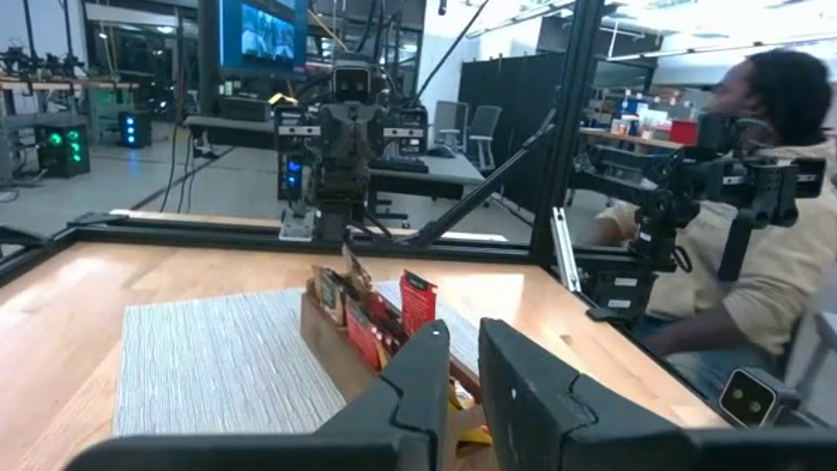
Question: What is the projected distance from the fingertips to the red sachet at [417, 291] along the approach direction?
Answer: approximately 242 mm

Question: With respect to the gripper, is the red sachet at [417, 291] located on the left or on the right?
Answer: left

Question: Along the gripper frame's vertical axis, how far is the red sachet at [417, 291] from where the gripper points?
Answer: down by 102 mm

